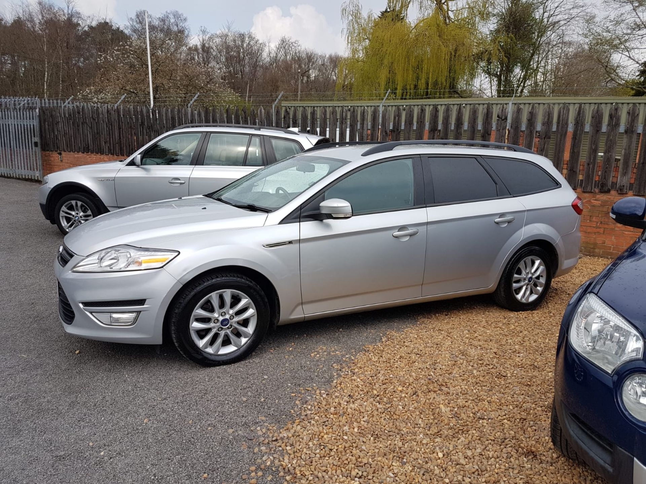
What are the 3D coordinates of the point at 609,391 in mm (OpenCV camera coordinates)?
(1157, 606, 1954)

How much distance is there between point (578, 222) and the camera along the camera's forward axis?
5.11 m

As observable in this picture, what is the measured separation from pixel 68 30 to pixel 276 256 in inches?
1797

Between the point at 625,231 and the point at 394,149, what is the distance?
4.80 metres

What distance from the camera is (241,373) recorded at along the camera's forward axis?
11.7 feet

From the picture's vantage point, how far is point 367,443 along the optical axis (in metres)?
2.75

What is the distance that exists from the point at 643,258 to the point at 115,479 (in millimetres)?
2915

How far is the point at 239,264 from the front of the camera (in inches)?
141

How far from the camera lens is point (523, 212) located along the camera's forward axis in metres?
4.75

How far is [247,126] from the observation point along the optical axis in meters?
7.39

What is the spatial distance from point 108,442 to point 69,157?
1318cm

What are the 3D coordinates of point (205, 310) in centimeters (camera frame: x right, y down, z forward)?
(-87, 51, 357)

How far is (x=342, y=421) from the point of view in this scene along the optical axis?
2967mm

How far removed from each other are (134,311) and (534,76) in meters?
24.2

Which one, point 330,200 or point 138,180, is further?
point 138,180

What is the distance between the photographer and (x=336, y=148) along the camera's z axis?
4887mm

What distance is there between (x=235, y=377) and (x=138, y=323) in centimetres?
79

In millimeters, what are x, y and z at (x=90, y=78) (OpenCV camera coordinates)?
(-18198, -12811, 37781)

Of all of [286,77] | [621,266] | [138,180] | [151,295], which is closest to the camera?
[621,266]

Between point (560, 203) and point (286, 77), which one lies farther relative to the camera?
point (286, 77)

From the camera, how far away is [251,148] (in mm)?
7203

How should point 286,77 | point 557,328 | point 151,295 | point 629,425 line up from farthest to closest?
point 286,77, point 557,328, point 151,295, point 629,425

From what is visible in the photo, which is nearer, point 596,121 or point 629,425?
point 629,425
